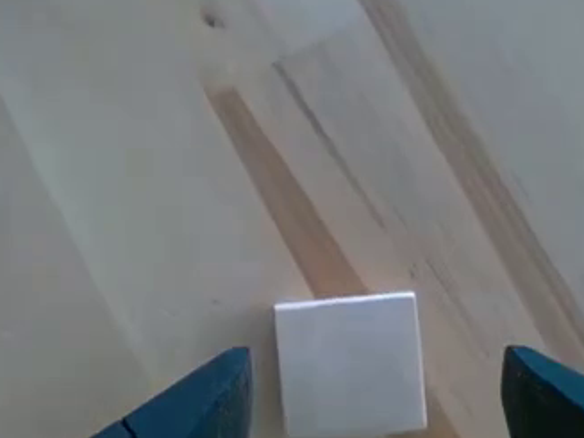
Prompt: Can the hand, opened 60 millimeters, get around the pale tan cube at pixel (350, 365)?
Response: yes

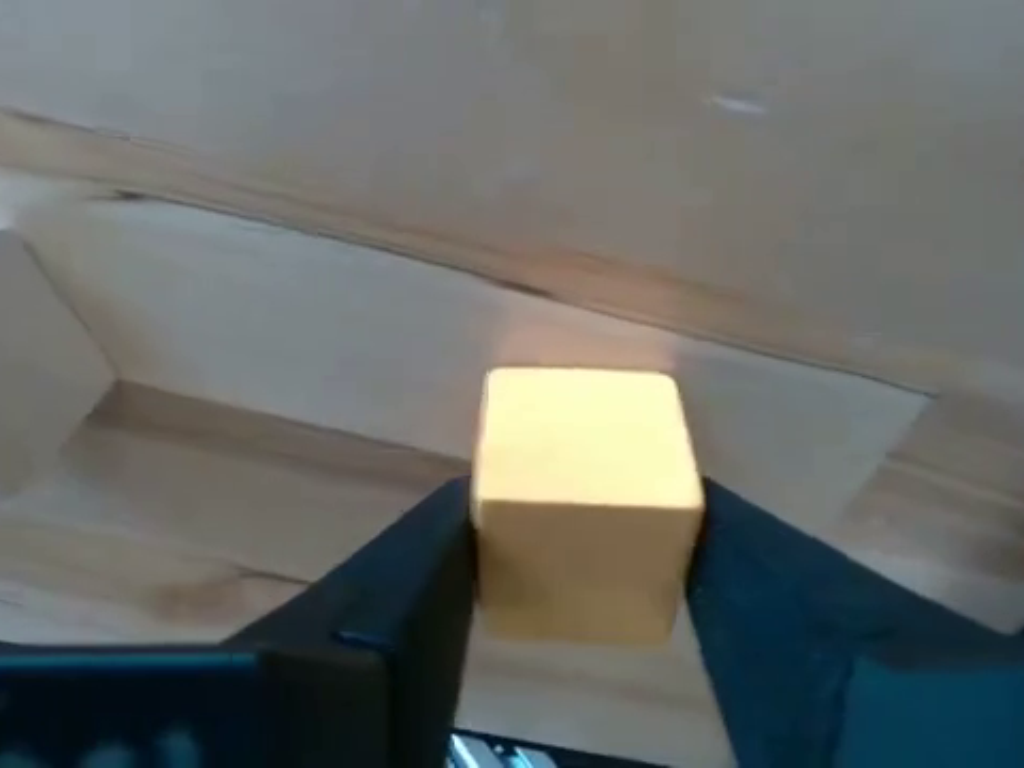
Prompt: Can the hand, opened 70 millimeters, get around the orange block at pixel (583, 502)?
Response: yes

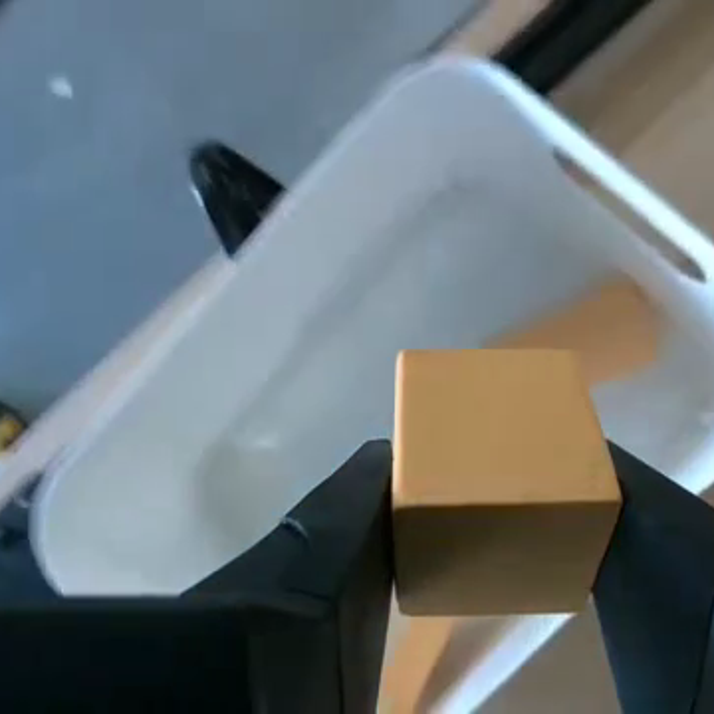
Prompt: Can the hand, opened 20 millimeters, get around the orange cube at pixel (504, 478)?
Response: no

